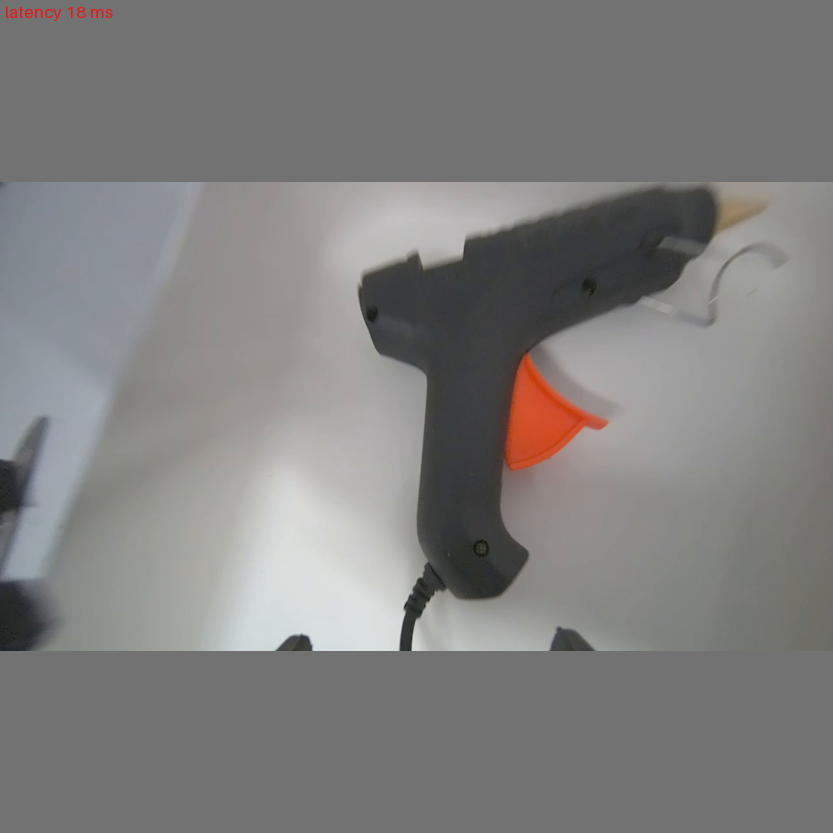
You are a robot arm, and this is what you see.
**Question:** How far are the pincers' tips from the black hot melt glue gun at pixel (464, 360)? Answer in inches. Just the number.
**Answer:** 3.6

